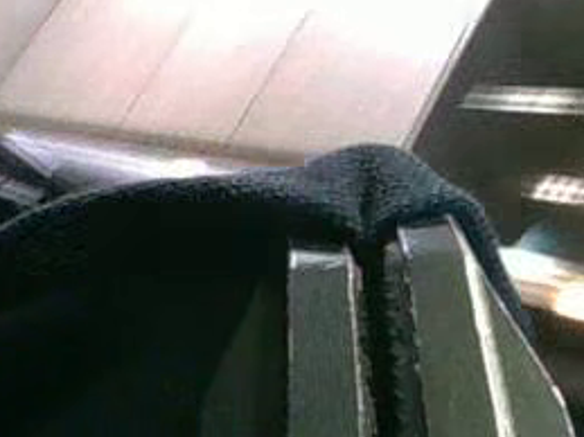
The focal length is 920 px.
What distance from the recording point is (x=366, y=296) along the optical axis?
3.58 inches

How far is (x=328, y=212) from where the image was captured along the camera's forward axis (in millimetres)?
97

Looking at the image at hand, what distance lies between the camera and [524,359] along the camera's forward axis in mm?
81

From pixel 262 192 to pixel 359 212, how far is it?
1.1 cm

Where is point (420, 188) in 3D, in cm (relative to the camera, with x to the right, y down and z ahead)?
(1.4, -0.3, 9.9)

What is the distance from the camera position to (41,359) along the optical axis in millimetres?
105

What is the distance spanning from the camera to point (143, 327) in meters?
0.106

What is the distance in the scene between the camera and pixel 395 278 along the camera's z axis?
88 millimetres

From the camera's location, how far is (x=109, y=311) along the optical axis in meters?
0.106

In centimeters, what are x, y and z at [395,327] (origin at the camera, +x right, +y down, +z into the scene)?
(0.9, 0.9, 8.4)

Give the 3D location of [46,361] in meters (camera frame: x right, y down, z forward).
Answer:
(-0.027, 0.016, 0.105)

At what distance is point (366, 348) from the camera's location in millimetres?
85

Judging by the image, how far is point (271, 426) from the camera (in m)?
0.077
